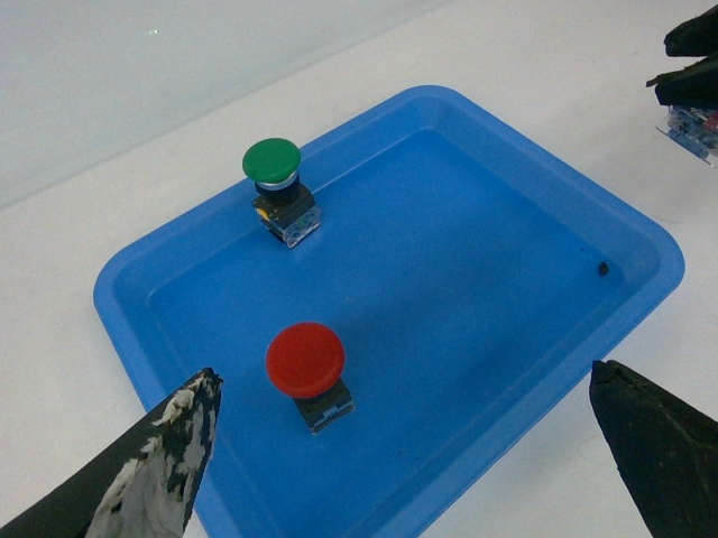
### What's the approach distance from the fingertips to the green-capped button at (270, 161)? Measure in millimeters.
210 millimeters

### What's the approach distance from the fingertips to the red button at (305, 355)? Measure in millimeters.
93 millimeters

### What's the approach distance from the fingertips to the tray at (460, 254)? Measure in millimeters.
219 millimeters

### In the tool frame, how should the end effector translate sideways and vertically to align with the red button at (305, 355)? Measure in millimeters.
39 millimeters to the left; 71 millimeters down

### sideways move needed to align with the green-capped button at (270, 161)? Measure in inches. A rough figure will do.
3 inches to the left

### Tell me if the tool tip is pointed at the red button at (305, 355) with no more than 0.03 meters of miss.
No

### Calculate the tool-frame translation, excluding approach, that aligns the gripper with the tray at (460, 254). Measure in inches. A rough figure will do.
2 inches to the right; 3 inches down

